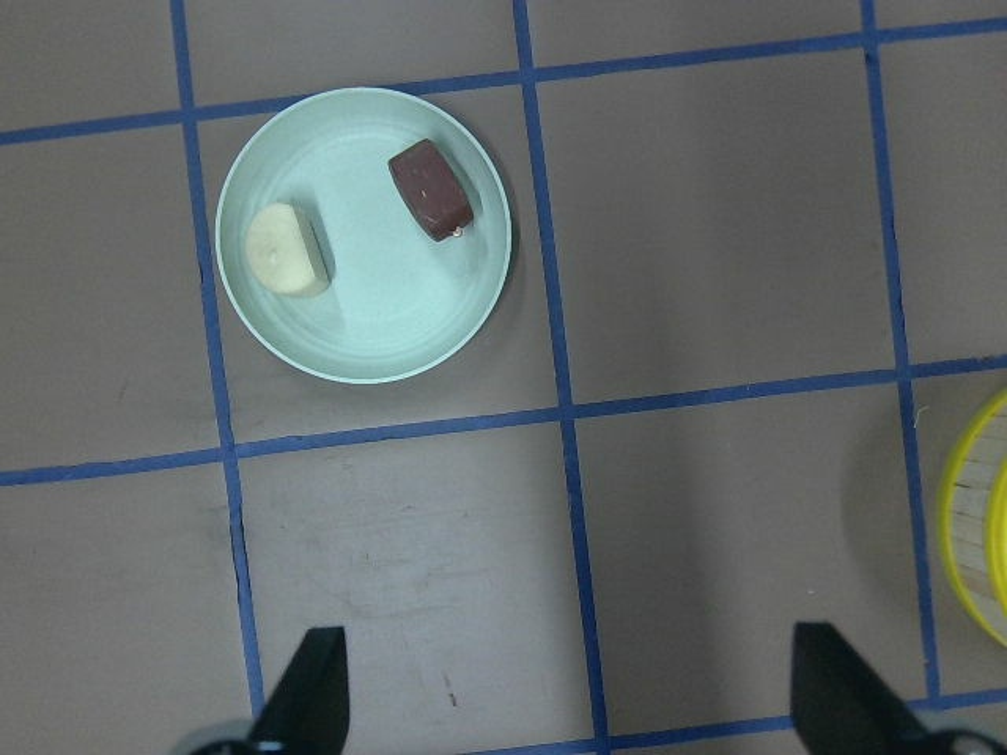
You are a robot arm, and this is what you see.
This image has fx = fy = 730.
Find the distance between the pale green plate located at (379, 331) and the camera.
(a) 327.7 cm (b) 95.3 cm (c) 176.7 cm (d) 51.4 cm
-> (d)
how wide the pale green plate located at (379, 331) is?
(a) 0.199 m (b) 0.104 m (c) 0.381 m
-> (a)
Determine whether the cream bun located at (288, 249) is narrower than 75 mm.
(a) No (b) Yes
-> (b)
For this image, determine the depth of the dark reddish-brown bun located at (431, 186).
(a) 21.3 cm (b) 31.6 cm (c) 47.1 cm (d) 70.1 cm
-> (c)
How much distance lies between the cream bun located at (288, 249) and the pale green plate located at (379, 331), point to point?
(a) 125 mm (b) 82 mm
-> (b)
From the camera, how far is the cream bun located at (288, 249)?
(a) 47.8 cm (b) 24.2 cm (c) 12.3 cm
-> (a)
